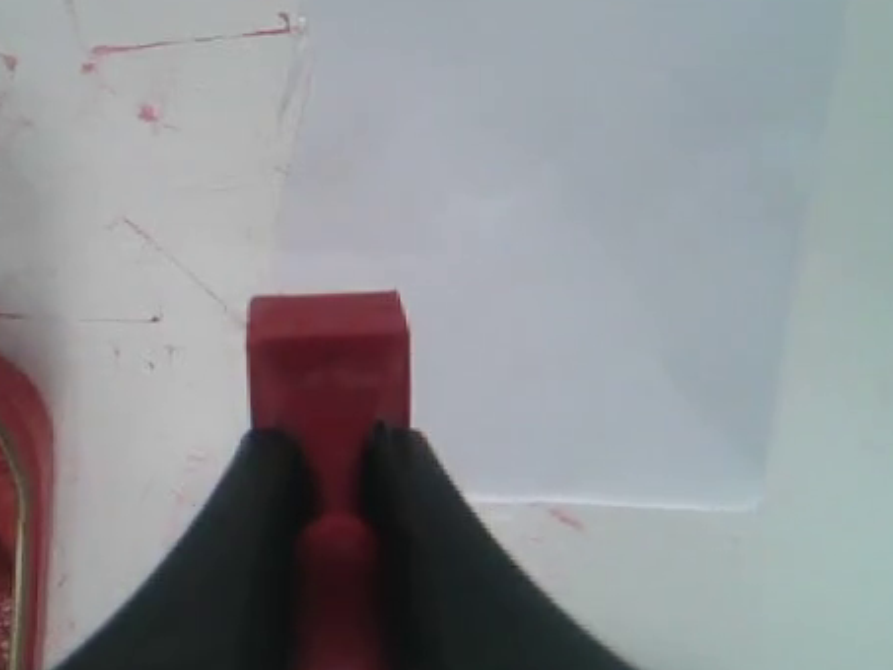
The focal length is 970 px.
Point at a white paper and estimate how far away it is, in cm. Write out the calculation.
Position in the image: (578, 14)
Edges: (303, 128), (813, 164)
Span in pixels = √((813 − 303)² + (164 − 128)²) = 511 px
True span ≈ 9.8 cm
Depth = focal length × true span / span in pixels = 970 × 9.8 / 511 = 18.6 cm
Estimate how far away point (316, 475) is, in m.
0.111
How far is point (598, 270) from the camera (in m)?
0.194
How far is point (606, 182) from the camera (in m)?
0.189
